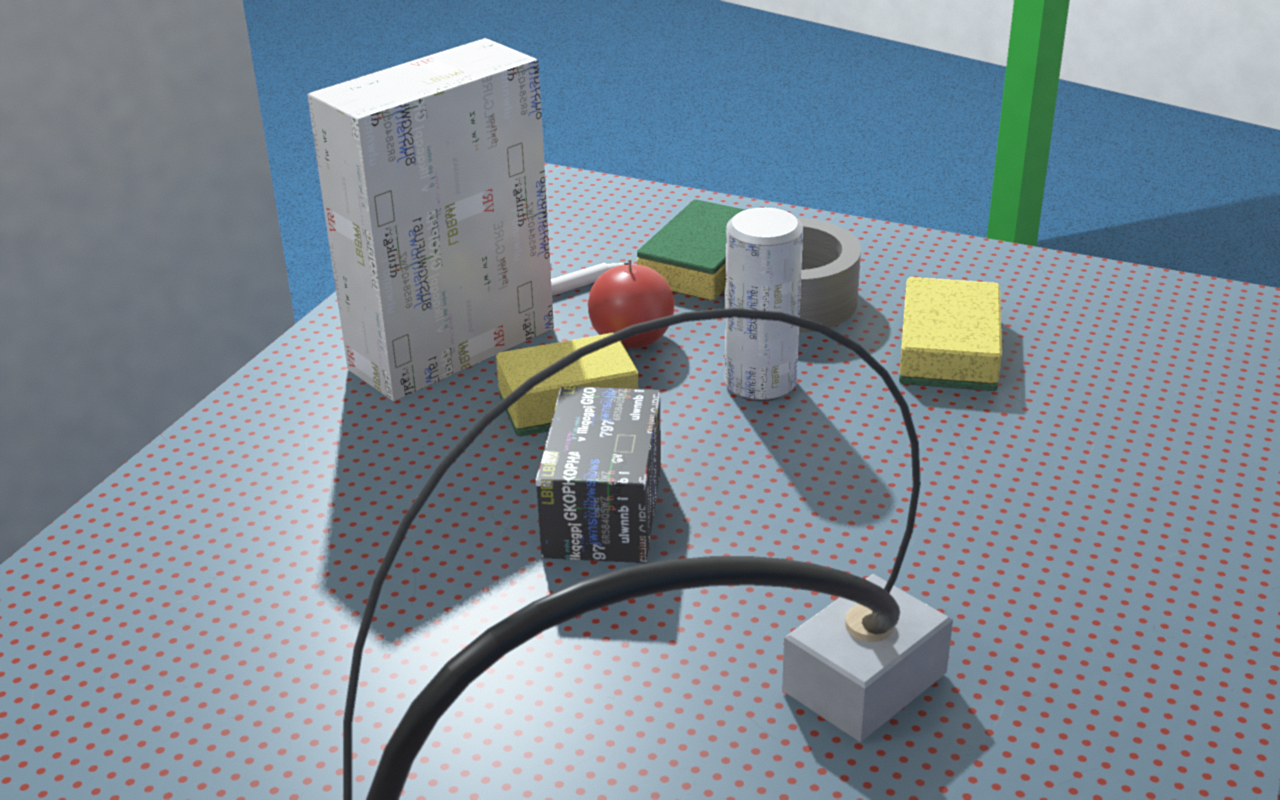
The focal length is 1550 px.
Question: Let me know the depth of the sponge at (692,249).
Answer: 126.3 cm

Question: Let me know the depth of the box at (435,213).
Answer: 109.2 cm

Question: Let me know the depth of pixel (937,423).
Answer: 109.9 cm

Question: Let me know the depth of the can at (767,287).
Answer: 107.1 cm

